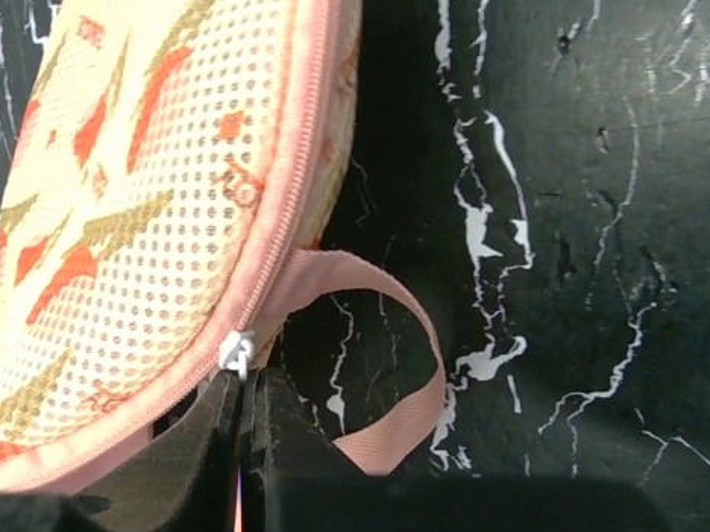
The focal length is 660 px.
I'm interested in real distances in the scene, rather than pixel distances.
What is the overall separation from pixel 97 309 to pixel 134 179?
1.27 inches

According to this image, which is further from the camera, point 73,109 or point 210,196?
point 73,109

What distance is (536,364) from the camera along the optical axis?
0.625 ft

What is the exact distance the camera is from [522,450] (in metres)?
0.20

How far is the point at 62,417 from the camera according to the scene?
0.14m

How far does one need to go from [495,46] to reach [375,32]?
0.04 m

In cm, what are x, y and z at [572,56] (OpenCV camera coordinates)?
(5.4, -5.2, 17.5)

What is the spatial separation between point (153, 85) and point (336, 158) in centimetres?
5.1

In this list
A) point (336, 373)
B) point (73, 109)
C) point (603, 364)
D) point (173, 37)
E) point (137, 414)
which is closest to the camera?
point (137, 414)

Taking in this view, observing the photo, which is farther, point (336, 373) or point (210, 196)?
point (336, 373)

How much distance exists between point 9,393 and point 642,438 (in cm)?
16.1

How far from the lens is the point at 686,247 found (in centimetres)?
16.8

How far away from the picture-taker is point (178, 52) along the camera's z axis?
0.509 feet

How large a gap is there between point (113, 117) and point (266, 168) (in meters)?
0.06

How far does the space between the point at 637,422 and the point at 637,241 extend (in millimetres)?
47

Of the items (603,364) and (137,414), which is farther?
(603,364)

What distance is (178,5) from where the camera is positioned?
16.0cm

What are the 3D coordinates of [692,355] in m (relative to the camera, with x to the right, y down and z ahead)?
(0.082, 0.022, 0.170)

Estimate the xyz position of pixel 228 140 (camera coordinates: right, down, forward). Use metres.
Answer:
(-0.027, -0.027, 0.141)

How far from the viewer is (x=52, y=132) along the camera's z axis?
211 millimetres

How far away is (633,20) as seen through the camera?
0.548 ft

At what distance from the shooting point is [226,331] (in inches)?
5.34

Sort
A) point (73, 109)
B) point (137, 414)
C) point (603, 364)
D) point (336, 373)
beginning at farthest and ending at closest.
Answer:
point (336, 373) → point (73, 109) → point (603, 364) → point (137, 414)
